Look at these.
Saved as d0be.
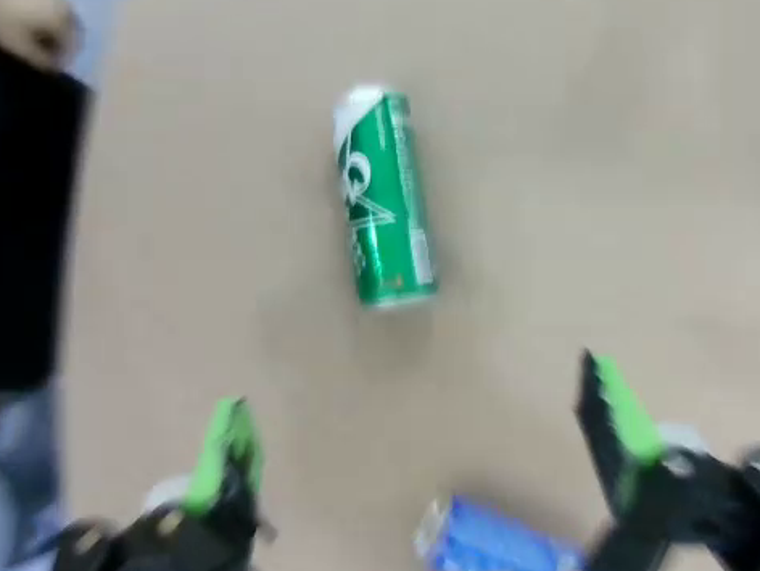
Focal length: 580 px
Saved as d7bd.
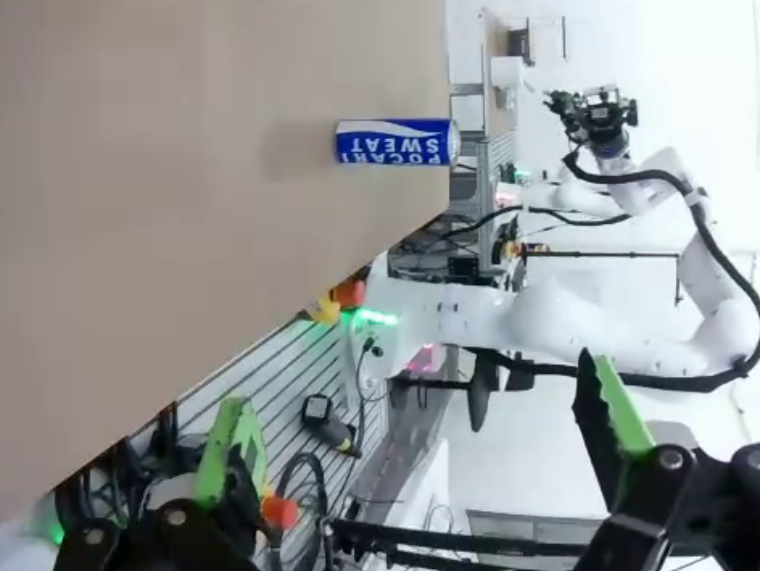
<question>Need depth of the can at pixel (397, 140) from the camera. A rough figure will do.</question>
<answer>0.61 metres</answer>
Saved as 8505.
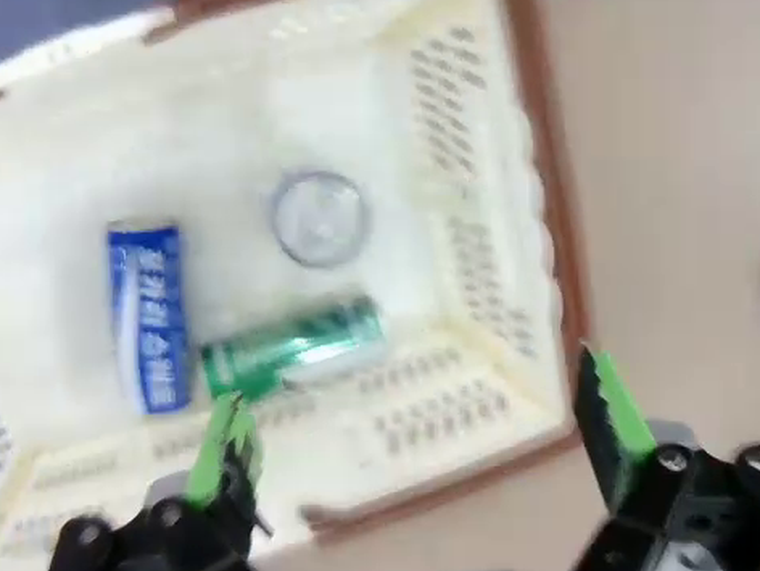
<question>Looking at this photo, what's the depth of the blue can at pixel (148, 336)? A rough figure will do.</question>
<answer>0.37 metres</answer>
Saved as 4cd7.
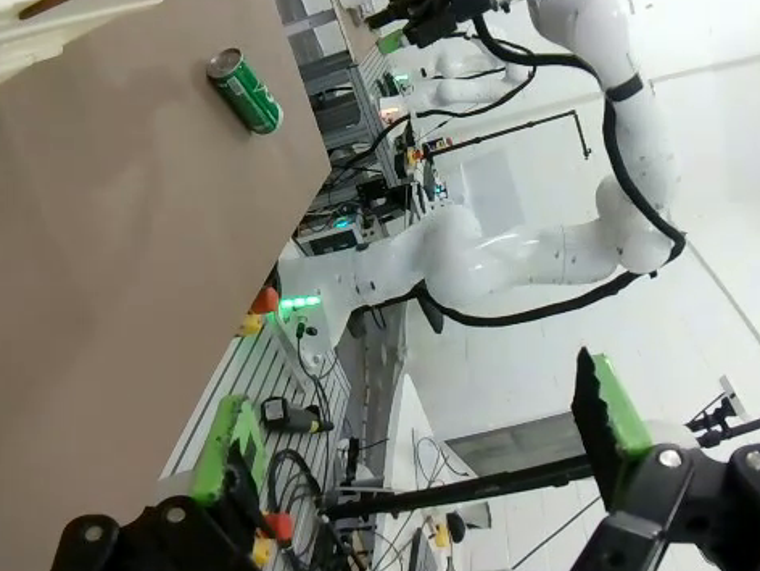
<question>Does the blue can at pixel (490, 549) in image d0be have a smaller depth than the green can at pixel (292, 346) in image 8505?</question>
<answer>yes</answer>
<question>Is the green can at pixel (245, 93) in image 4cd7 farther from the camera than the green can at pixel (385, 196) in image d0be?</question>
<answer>yes</answer>
